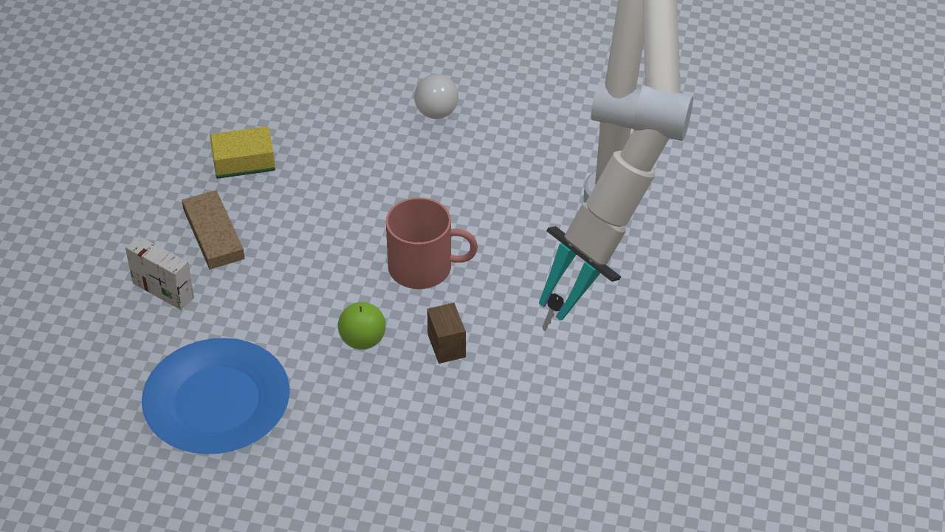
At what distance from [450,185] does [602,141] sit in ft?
0.82

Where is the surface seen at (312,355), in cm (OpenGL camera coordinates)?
(-21.1, -11.7, -223.4)

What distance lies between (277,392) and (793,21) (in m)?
1.08

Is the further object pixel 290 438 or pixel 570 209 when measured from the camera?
pixel 570 209

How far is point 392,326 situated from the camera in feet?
7.45

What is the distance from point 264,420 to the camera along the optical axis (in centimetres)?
214.6

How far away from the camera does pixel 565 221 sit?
2403 millimetres

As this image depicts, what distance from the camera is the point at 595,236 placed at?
2.08 m

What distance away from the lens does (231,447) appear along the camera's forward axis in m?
2.12

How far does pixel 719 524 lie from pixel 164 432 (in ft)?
2.30

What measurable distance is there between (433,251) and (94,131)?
0.60 meters

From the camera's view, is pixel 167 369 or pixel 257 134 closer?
pixel 167 369

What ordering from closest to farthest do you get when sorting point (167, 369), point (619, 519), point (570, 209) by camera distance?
point (619, 519) < point (167, 369) < point (570, 209)

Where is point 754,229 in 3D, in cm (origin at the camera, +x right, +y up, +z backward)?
(39.9, 5.2, -239.5)

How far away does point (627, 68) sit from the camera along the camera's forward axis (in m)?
2.25

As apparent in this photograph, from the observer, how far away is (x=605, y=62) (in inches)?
103.81

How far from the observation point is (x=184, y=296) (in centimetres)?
227.8
